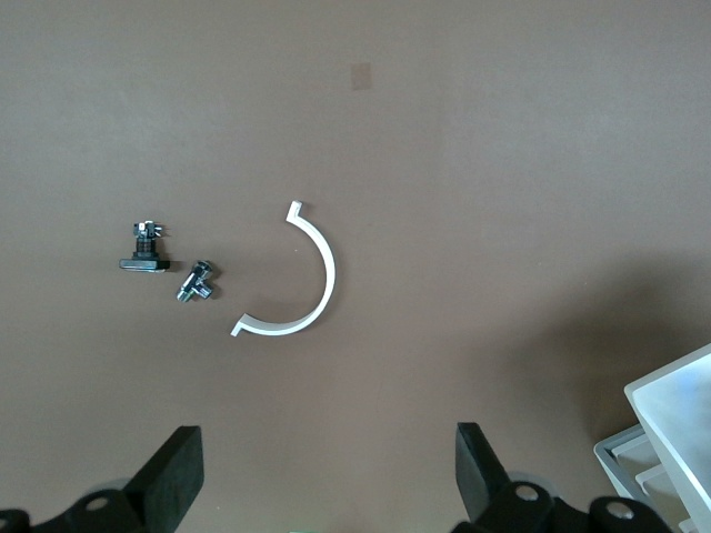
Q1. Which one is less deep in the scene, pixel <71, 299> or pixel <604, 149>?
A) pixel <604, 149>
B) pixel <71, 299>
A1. A) pixel <604, 149>

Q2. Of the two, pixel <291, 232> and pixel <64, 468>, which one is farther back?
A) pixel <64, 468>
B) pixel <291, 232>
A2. A) pixel <64, 468>

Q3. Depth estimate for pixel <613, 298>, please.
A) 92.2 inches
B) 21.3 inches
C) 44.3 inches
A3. B) 21.3 inches

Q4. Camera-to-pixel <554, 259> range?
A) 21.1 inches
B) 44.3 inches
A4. A) 21.1 inches

